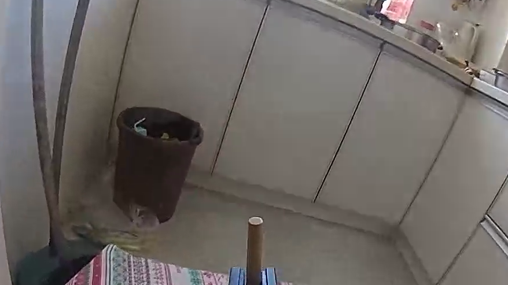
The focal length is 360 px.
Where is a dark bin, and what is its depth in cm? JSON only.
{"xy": [154, 165], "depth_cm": 94.1}
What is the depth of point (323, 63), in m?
1.089
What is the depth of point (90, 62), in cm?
78.7
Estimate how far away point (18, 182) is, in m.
0.554
